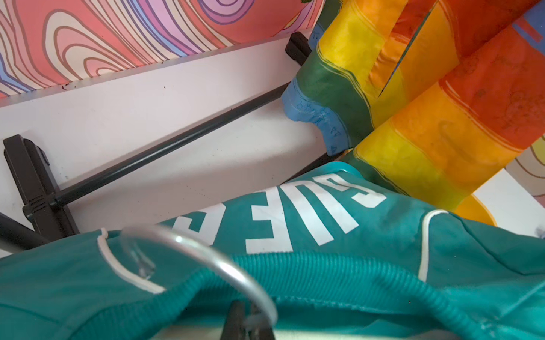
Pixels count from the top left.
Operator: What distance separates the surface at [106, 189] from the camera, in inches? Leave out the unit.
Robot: 13.8
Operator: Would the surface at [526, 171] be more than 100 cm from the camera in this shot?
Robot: No.
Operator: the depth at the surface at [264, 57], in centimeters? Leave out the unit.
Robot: 59.3
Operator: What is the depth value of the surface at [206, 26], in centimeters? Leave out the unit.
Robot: 53.7
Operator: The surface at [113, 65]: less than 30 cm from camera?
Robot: No.
